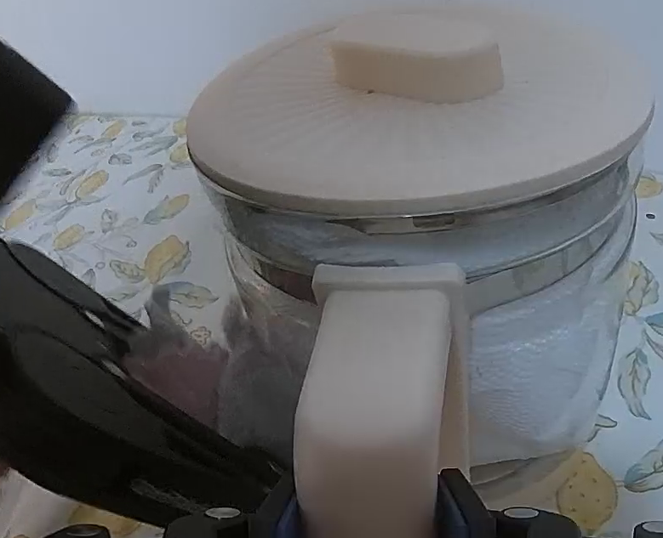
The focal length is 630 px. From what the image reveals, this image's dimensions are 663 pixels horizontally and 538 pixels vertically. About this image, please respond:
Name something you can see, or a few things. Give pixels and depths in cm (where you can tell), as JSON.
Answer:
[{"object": "lid", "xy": [422, 138]}, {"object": "jug handle", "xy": [380, 393], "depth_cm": 11.3}]

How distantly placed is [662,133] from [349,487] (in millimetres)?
397

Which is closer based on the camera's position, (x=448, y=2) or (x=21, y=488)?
(x=21, y=488)

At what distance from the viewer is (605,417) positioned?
0.278 meters

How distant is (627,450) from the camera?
0.262m

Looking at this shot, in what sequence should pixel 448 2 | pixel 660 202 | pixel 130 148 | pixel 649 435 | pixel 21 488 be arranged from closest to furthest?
pixel 649 435 < pixel 21 488 < pixel 660 202 < pixel 448 2 < pixel 130 148

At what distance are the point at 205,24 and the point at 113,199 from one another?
180 mm

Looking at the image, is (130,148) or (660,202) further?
(130,148)

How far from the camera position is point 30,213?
550 mm

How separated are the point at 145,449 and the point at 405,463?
8.1 cm

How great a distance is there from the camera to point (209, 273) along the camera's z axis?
16.45 inches

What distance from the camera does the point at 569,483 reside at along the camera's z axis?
0.257m

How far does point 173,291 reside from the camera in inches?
16.23

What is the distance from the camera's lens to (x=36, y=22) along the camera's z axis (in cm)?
65.5

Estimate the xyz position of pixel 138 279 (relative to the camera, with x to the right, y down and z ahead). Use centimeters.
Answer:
(-13.3, 0.5, 42.8)

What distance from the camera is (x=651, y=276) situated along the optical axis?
337mm

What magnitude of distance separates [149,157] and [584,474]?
469 mm

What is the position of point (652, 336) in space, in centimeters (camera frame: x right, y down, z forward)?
(16.9, 3.2, 30.7)
